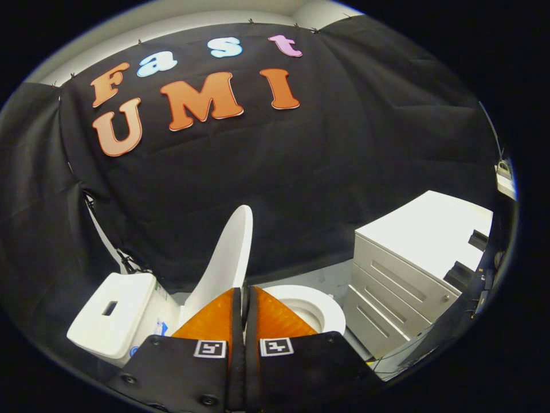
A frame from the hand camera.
Q1. Which is further off, the tank seen at <115, 312> or the spot at <97, 249>?
A1. The spot at <97, 249> is more distant.

Q2. How far is the spot at <393, 177> from me, looking through this camera (cm)?
A2. Close to 127.0 cm.

Q3. depth from camera for the pale floor seen at <324, 278>
(Unit: cm)
A3. The camera is 163.8 cm from the pale floor seen at <324, 278>.

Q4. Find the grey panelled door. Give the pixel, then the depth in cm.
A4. The camera can't see the grey panelled door from here.

Q5. Depth of the black cloth seen at <272, 189> from the viewer (cm)?
A5. The black cloth seen at <272, 189> sits about 116.7 cm away.

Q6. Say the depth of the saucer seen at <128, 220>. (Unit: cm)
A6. I can't spot any saucer.

Q7. Which one is more in the foreground, the spot at <115, 184> or the open bowl seen at <300, 307>?
A7. The open bowl seen at <300, 307> is closest.

